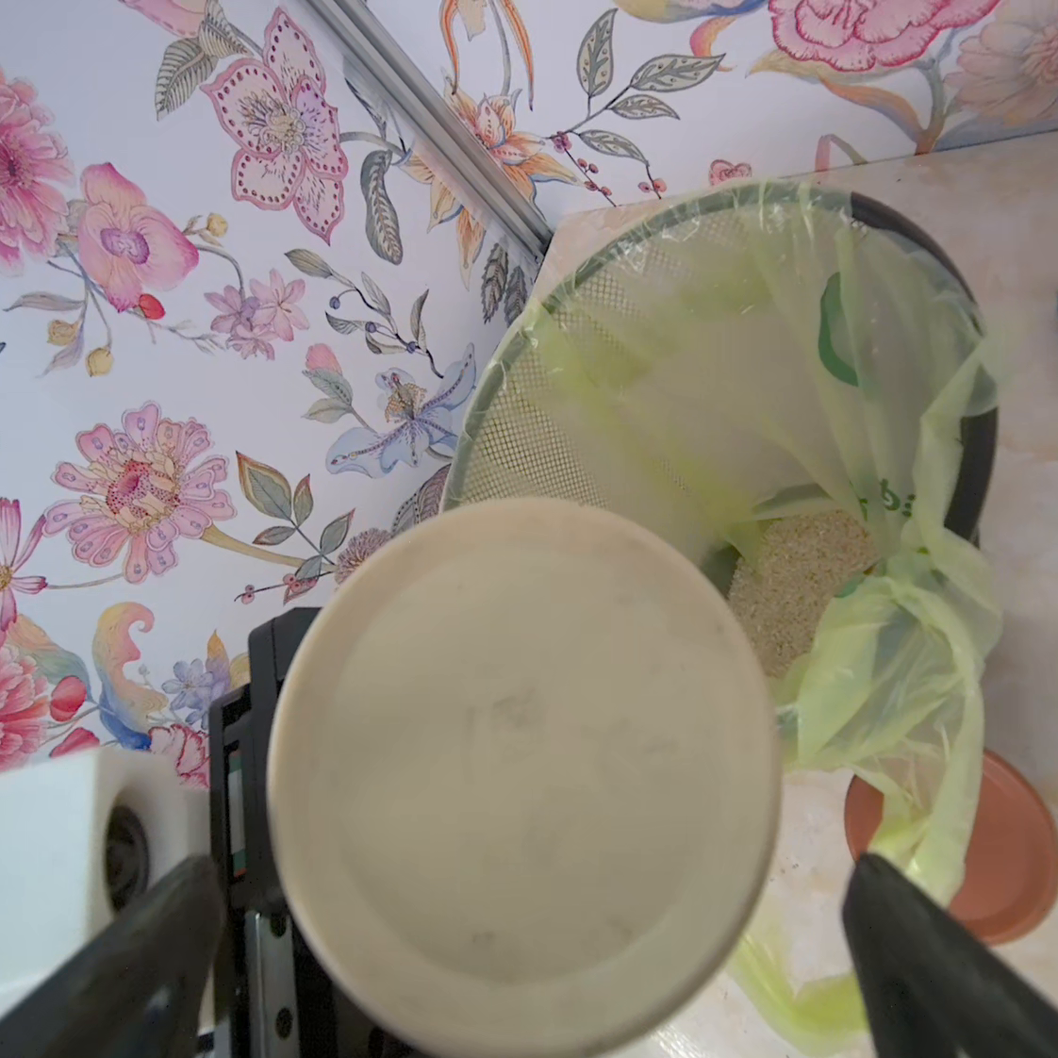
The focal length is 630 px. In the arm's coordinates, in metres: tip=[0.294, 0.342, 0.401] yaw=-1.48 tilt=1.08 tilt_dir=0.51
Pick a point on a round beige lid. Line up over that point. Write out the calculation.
Round beige lid: pixel (522, 756)
Going straight down, the gripper lands at: (534, 903)
Error right in the picture ≈ 0.001 m
Error up in the picture ≈ 0.020 m
Picture right, in the arm's axes = (cos(yaw), sin(yaw)) = (cos(-1.48), sin(-1.48)) = (0.091, -0.996)
Picture up, in the arm's axes = (-sin(yaw), cos(yaw)) = (0.996, 0.091)
Move = error right · picture right + error up · picture up = 0.001 · (0.091, -0.996) + 0.020 · (0.996, 0.091) = (0.020, 0.001) m
Target = tip + move = (0.294, 0.342) + (0.020, 0.001) = (0.314, 0.343) m
Length of the move = √(0.020² + 0.001²) = 0.02002 m
Lined up already (within 0.02 m)? 0.02002 ≥ 0.02, so no
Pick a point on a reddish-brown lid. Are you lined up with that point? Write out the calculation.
Reddish-brown lid: pixel (1006, 898)
Going straight down, the gripper lands at: (534, 903)
Error right in the picture ≈ 0.041 m
Error up in the picture ≈ 0.001 m
Picture right, in the arm's axes = (cos(yaw), sin(yaw)) = (cos(-1.48), sin(-1.48)) = (0.091, -0.996)
Picture up, in the arm's axes = (-sin(yaw), cos(yaw)) = (0.996, 0.091)
Move = error right · picture right + error up · picture up = 0.041 · (0.091, -0.996) + 0.001 · (0.996, 0.091) = (0.005, -0.041) m
Target = tip + move = (0.294, 0.342) + (0.005, -0.041) = (0.299, 0.301) m
Length of the move = √(0.005² + (-0.041)²) = 0.041 m
Lined up (within 0.02 m)? 0.041 ≥ 0.02, so no
